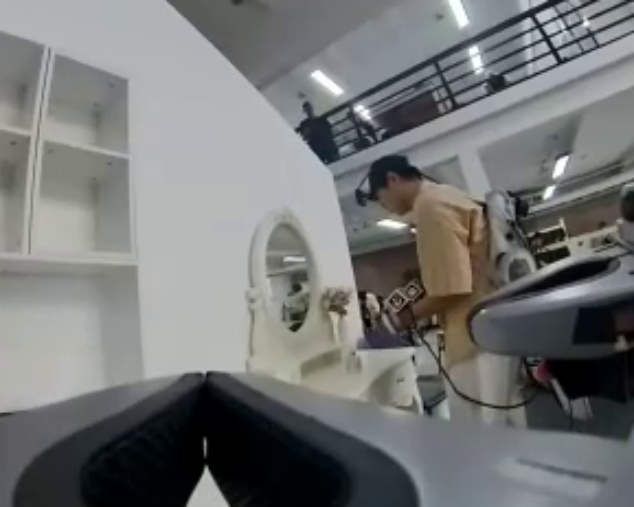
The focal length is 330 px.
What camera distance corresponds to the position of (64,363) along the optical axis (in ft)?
2.466

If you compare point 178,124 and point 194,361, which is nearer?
point 194,361

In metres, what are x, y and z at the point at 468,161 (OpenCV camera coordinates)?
(1.845, -1.043, 3.969)

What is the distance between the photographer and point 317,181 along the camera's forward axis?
2.437 m

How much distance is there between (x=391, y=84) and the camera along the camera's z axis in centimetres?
498.0

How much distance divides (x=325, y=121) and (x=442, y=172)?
2.164 metres

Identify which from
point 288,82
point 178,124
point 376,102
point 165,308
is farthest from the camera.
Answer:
point 288,82

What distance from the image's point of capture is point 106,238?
0.852 meters

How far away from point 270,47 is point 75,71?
5929 millimetres

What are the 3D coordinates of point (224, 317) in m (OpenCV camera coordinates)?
(-0.376, 0.276, 1.360)

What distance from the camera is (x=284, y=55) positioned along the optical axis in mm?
5839

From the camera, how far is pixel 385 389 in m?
1.549

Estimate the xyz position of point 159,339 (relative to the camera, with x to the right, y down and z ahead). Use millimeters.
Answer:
(-530, 314, 1054)

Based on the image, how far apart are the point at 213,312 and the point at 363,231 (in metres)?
6.103

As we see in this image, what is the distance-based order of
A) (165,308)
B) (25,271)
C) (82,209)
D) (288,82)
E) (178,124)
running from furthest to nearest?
1. (288,82)
2. (178,124)
3. (165,308)
4. (82,209)
5. (25,271)

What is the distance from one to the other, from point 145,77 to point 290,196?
43.63 inches

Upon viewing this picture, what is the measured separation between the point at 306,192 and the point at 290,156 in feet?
0.853

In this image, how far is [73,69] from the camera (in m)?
0.718

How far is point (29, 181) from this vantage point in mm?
553

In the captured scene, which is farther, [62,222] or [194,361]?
[194,361]

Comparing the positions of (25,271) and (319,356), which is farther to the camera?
(319,356)

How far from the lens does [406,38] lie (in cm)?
583.8

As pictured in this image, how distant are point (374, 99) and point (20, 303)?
5.601m
